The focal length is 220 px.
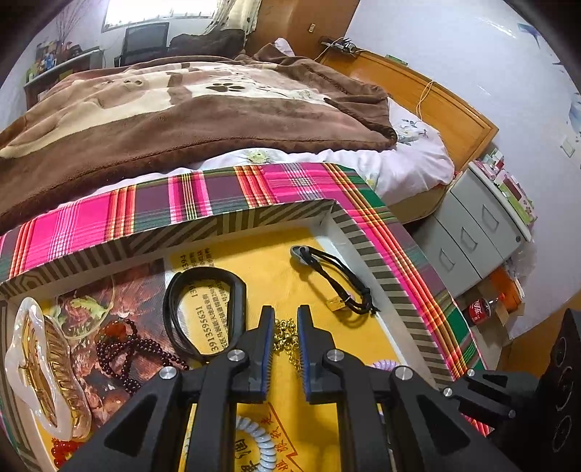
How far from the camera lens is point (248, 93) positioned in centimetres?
59.9

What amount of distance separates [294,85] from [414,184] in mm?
801

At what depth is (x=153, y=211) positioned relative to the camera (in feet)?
0.59

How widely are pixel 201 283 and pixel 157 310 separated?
0.04 m

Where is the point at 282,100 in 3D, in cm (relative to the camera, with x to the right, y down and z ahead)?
(-1.8, -49.8, 60.0)

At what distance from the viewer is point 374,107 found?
781 mm

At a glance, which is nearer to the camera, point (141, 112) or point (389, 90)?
point (141, 112)

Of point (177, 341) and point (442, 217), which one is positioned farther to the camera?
point (442, 217)

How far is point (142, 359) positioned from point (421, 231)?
42.42 inches

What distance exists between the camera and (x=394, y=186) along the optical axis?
53.1 cm

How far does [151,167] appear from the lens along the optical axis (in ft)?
0.90

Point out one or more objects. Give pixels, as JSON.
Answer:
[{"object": "gold chain", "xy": [285, 336]}]

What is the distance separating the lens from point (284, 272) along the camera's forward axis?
0.581 ft

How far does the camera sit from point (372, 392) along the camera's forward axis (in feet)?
0.19

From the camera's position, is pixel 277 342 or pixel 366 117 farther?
pixel 366 117

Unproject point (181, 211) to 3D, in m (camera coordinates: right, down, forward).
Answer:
(-0.099, -0.040, 0.188)

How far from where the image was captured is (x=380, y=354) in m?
0.16

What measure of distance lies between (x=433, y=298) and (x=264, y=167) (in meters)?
0.26
